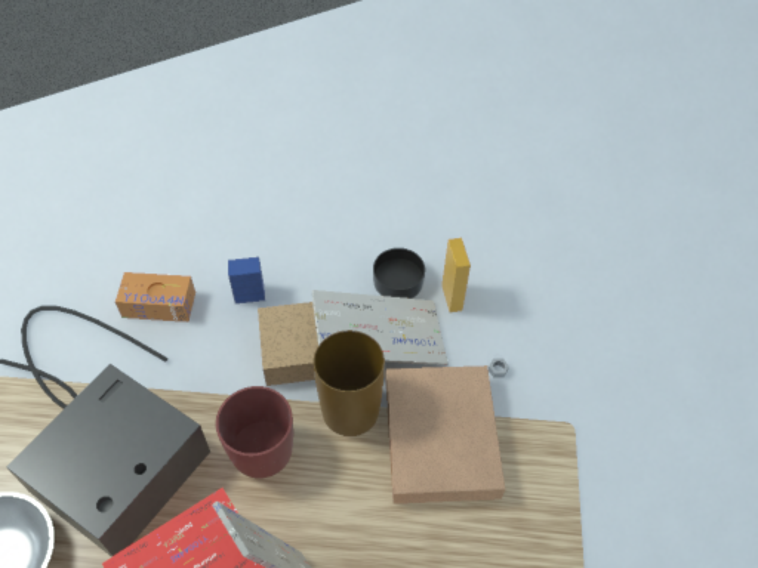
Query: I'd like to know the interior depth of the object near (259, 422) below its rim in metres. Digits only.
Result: 0.066
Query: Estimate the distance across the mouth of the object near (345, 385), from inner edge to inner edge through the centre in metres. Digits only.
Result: 0.066
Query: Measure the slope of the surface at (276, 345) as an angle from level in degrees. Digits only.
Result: 0
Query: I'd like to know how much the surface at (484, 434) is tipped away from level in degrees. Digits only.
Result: 0
